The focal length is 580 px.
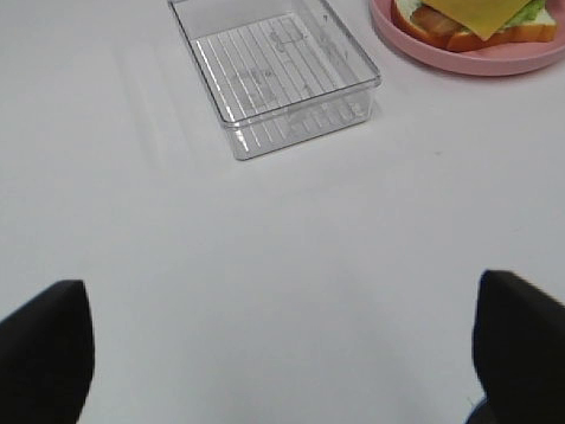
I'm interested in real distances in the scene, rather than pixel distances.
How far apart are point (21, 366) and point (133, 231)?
354mm

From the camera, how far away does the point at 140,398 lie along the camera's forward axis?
36.6cm

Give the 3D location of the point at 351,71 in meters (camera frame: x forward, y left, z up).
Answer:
(0.529, -0.063, 0.129)

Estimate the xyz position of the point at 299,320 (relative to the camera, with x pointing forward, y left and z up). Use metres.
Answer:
(0.390, -0.011, -0.070)

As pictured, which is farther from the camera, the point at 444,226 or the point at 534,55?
the point at 534,55

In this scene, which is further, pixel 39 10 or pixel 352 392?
pixel 39 10

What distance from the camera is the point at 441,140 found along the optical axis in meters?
0.476

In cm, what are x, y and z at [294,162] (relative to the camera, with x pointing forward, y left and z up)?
(47.1, -1.0, 4.0)

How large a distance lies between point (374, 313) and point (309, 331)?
4.4 cm

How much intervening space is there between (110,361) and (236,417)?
8.9cm

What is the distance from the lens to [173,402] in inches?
14.34

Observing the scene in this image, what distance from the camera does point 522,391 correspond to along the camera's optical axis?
0.105 m

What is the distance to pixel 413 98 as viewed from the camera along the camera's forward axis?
0.507 metres

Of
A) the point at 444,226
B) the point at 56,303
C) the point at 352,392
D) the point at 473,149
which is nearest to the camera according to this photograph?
the point at 56,303

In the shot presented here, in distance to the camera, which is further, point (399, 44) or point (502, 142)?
point (399, 44)

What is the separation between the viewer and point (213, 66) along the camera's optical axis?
1.798ft

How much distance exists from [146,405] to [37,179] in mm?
216

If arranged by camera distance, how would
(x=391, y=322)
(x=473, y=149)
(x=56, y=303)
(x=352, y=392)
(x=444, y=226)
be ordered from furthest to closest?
(x=473, y=149), (x=444, y=226), (x=391, y=322), (x=352, y=392), (x=56, y=303)

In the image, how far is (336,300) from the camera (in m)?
0.397

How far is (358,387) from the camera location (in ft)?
1.190

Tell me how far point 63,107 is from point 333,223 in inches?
10.77

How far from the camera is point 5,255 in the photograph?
1.424ft

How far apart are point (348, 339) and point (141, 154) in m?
0.230
